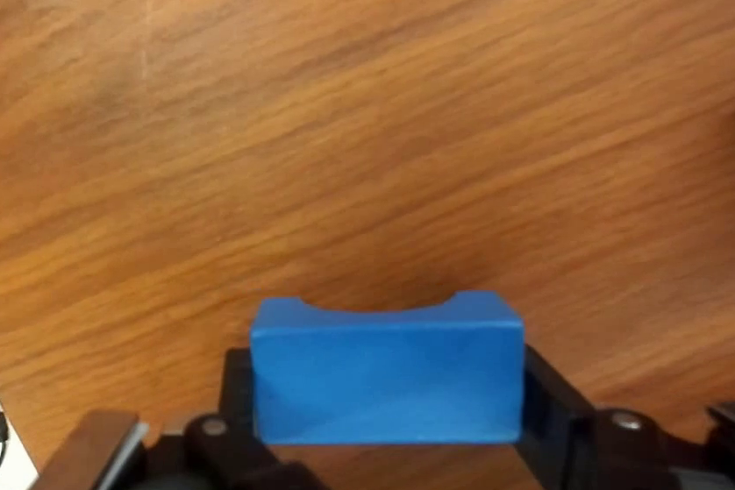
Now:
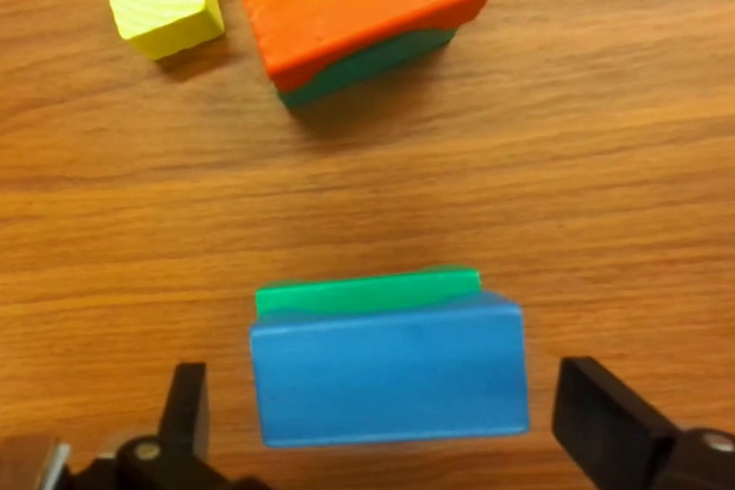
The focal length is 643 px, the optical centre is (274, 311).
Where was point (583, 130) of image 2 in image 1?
out of view
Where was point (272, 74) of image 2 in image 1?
out of view
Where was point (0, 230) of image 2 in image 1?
[299, 156]
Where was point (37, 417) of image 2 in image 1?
hidden
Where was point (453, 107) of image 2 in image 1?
out of view
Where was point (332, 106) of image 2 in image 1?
out of view
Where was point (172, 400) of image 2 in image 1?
on the gripper
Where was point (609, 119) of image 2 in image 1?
out of view
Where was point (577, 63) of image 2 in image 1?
out of view
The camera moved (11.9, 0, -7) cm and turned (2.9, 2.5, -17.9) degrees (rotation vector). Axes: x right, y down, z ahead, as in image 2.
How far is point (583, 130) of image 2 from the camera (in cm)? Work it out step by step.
In image 1: out of view, so can't triangulate
Depth ≈ 21.7 cm
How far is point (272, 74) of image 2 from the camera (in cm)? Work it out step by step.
In image 1: out of view, so can't triangulate
Depth ≈ 17.7 cm
